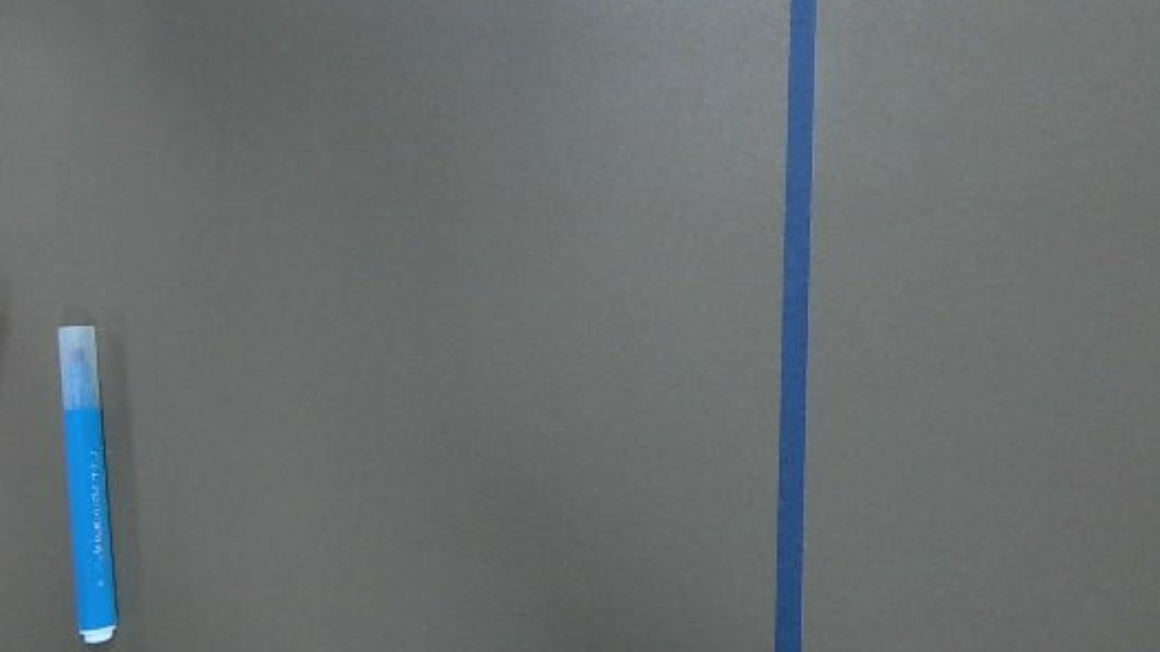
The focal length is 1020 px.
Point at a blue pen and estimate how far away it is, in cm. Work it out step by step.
Location: (89, 494)
Opposite edges: (76, 326), (99, 642)
Size in the image = sqrt((99 - 76)**2 + (642 - 326)**2) = 317 px
True size ~ 13.3 cm
Depth = focal length * true size / size in the image = 1020 * 13.3 / 317 = 42.8 cm
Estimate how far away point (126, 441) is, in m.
0.44
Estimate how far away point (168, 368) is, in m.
0.44
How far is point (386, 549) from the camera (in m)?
0.42
